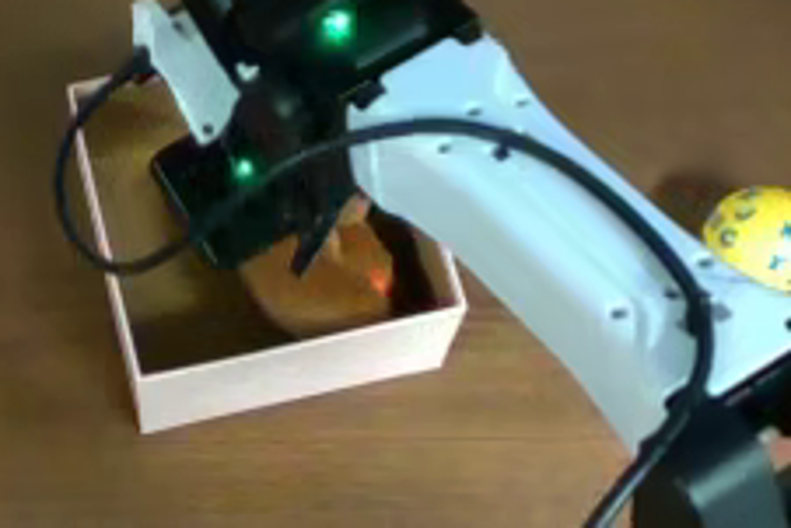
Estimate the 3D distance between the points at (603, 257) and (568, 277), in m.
0.013
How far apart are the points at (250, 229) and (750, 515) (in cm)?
34.2
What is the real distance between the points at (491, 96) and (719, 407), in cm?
15.1
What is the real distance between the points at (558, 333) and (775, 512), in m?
0.099
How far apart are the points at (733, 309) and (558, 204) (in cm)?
6.9
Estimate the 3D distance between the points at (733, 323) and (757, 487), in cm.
5.5
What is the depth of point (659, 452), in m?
0.475
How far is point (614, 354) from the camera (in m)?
0.513
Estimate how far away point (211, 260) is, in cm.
76.7
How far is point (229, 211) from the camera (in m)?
0.776
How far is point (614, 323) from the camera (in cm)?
51.3
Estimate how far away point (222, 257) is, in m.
0.769
